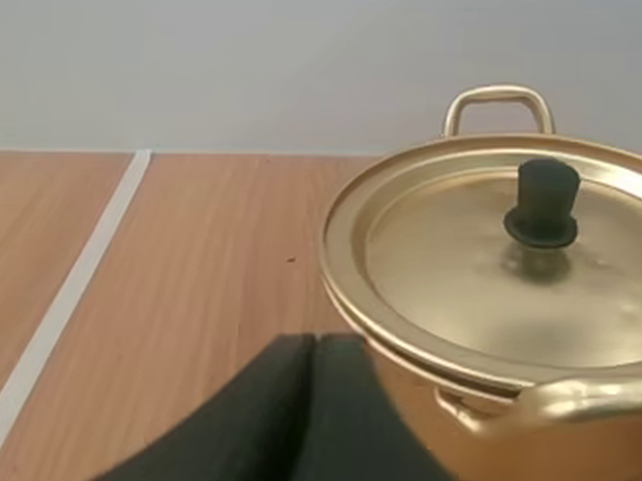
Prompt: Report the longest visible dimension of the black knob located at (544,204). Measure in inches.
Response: Approximately 1.3 inches.

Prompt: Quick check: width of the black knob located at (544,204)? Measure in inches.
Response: Approximately 0.8 inches.

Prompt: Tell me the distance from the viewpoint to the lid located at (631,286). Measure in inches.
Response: Approximately 10.6 inches.

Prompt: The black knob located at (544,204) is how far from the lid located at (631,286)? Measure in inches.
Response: Approximately 1.7 inches.

